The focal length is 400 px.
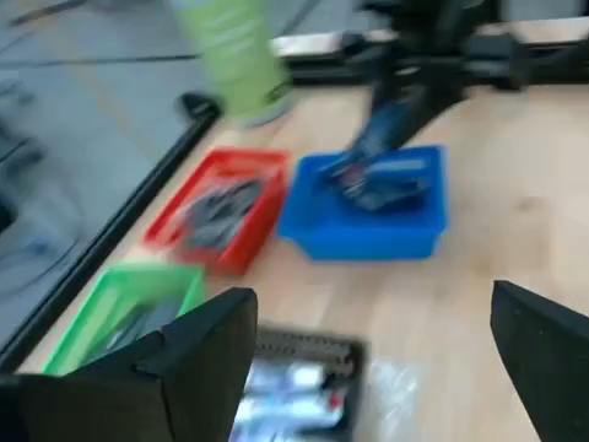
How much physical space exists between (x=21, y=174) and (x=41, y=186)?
0.898ft

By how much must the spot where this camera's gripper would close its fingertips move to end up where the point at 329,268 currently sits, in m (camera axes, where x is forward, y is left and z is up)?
(0.302, -0.015, -0.029)

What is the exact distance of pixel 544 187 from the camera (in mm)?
394

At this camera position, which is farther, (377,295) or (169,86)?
(169,86)

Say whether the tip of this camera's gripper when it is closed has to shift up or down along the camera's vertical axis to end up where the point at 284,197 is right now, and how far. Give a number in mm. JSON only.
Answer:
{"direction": "up", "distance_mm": 48}

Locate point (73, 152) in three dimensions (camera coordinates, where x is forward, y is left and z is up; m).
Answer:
(2.700, 1.412, 0.437)

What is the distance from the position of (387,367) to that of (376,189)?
0.186 m

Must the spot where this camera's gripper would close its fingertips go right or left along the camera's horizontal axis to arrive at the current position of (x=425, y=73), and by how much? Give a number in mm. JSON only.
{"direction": "right", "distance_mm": 83}

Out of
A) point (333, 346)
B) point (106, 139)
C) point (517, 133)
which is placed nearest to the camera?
point (333, 346)

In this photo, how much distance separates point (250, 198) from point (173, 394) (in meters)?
0.382

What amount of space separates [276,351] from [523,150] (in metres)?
0.357

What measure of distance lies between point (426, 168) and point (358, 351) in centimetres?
21.3

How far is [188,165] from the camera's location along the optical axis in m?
0.608

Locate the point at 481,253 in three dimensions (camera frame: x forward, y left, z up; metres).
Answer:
(0.367, -0.181, -0.031)

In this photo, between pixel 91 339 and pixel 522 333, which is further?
pixel 91 339

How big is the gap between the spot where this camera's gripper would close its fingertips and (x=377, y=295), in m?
0.275

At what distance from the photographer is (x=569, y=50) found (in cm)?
47.2

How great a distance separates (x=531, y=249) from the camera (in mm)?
352

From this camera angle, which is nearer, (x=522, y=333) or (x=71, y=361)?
(x=522, y=333)

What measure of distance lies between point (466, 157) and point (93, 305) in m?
0.431

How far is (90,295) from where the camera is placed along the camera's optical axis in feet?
1.311

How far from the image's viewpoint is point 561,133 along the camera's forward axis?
43.8 centimetres

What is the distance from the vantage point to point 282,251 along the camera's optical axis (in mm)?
445

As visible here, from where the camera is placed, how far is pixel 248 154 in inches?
19.09

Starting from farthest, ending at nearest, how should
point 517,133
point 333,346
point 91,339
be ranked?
1. point 517,133
2. point 91,339
3. point 333,346

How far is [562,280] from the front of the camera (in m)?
0.323

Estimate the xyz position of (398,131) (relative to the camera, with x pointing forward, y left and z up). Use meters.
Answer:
(0.330, -0.088, 0.075)
